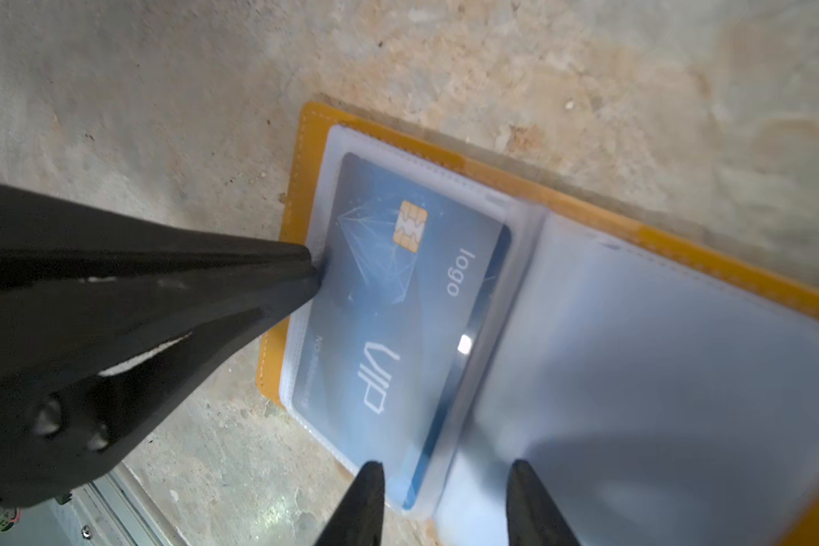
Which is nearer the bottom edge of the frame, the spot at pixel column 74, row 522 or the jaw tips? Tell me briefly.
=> The spot at pixel column 74, row 522 is nearer the bottom of the frame than the jaw tips.
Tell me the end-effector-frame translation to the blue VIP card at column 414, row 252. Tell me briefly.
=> You'd move 0.5 centimeters left, 4.6 centimeters up and 2.9 centimeters forward.
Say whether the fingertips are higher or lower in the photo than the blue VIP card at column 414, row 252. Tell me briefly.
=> In the photo, the fingertips appear lower than the blue VIP card at column 414, row 252.
